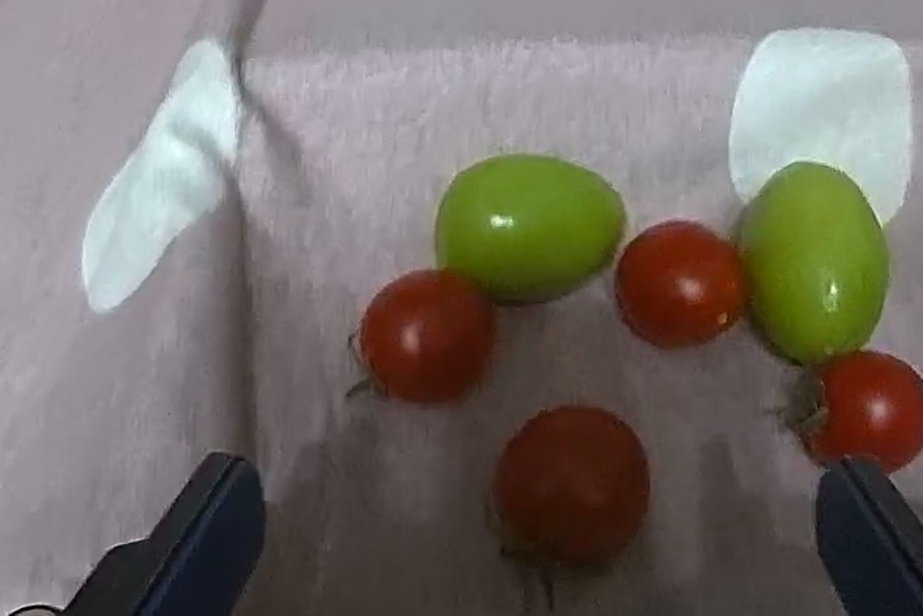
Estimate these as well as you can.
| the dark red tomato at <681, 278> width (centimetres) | 2.9 |
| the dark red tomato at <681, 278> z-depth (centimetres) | 17.6 |
